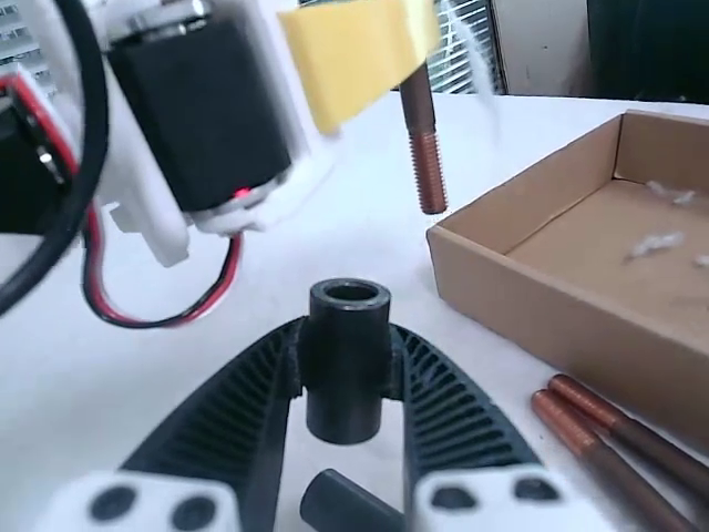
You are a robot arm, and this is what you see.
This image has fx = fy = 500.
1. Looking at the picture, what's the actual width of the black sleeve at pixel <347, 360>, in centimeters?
2.2 centimeters
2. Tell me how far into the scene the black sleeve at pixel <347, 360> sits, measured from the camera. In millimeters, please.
114 millimeters
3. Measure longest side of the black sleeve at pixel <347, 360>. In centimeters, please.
4.0 centimeters
